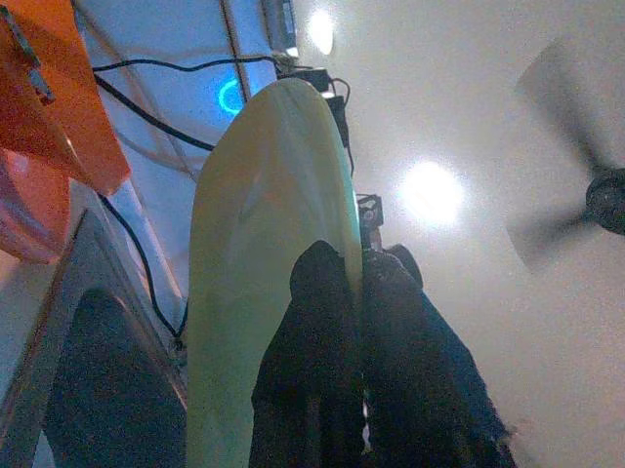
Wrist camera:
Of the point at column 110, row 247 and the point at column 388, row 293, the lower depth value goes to the point at column 388, row 293.
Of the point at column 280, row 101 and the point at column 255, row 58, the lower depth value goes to the point at column 280, row 101.
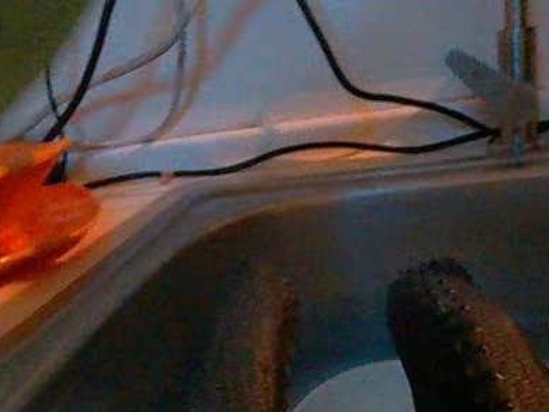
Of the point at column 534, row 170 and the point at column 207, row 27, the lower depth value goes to the point at column 534, row 170.
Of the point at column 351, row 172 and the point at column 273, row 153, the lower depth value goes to the point at column 351, row 172.
